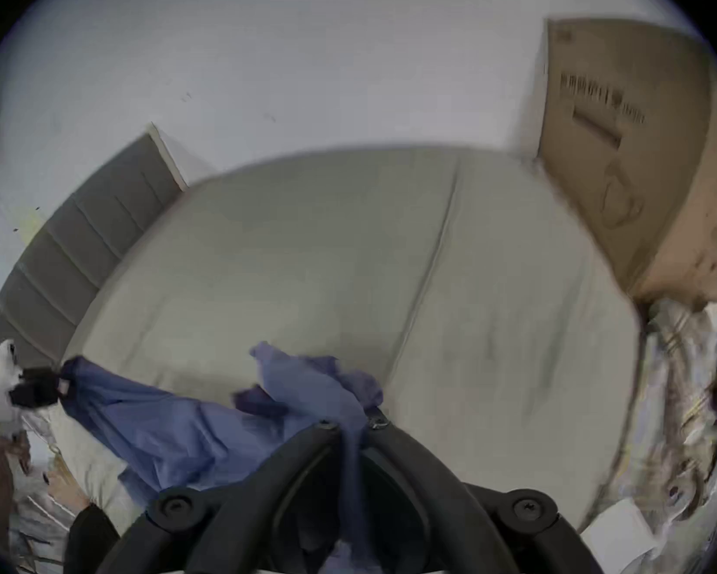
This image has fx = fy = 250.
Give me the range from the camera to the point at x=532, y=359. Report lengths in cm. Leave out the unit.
25.1
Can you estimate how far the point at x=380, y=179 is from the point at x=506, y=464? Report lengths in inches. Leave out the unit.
23.9
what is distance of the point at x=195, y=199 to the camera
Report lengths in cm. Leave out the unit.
80.9
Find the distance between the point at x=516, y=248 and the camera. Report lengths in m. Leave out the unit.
0.369
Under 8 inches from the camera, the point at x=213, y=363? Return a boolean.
false
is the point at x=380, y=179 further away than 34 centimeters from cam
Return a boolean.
true
